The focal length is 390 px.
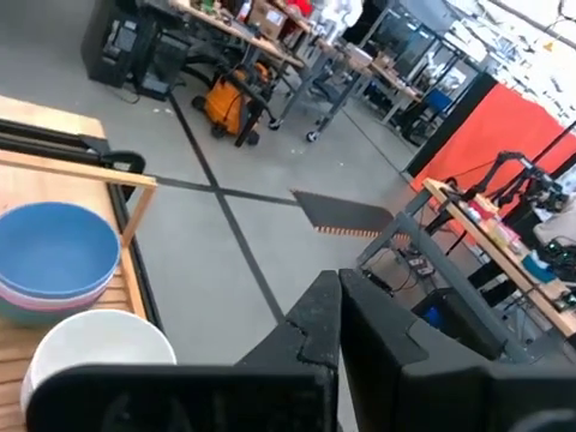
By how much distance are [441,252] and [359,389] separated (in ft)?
8.593

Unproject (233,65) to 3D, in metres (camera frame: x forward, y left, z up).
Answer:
(3.249, 0.455, 1.261)

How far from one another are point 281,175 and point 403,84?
3555 millimetres

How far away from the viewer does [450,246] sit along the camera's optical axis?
3322 millimetres

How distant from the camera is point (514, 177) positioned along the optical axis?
2849 millimetres

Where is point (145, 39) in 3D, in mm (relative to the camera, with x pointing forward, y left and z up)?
(2755, 1007, 1255)

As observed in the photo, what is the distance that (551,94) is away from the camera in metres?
4.518

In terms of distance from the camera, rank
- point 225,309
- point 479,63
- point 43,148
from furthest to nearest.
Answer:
point 479,63
point 225,309
point 43,148

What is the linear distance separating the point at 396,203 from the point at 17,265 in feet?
13.907

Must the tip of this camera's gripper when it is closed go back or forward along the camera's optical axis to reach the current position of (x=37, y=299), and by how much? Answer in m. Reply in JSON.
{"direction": "forward", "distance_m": 0.340}

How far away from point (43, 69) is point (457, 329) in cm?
304.7

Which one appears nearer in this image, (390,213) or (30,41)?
(30,41)

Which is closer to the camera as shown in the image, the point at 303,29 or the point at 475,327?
the point at 475,327

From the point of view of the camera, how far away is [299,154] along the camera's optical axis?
387.1 centimetres

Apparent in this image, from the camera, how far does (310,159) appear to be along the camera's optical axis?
12.891ft

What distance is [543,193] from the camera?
2587mm

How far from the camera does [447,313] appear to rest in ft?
7.121

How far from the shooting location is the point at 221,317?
182.3 centimetres

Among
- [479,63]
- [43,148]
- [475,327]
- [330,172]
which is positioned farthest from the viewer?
[479,63]

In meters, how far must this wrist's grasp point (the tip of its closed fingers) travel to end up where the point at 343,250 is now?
2.879

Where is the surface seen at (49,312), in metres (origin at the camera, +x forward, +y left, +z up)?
(0.469, 0.288, -0.117)

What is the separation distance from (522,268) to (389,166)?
3.413 metres

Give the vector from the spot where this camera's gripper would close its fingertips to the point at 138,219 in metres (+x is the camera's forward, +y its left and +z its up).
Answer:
(0.558, 0.269, 0.014)

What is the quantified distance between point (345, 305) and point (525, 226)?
3.329 m

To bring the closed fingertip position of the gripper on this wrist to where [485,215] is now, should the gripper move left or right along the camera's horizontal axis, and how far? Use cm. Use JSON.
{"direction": "right", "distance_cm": 128.1}

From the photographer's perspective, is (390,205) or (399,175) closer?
(390,205)

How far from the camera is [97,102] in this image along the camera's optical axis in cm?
261.3
